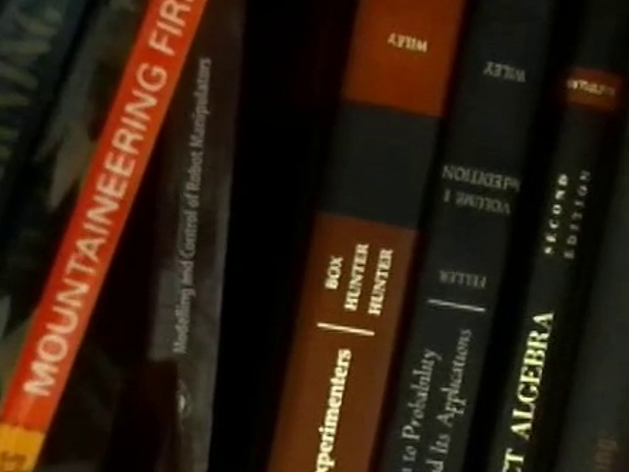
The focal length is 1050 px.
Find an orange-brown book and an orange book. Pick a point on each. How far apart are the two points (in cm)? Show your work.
Orange-brown book: at (409, 6), depth ≈ 28.5 cm
Orange book: at (97, 206), depth ≈ 20.2 cm
Gap across the image ≈ 9.3 cm
Depth gap = 28.5 - 20.2 = 8.3 cm
Total distance = √(gap across the image² + depth gap²) = √(9.3² + 8.3²) = 12.5 cm
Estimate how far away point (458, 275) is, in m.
0.306
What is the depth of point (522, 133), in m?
0.306
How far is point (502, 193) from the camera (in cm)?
30.7
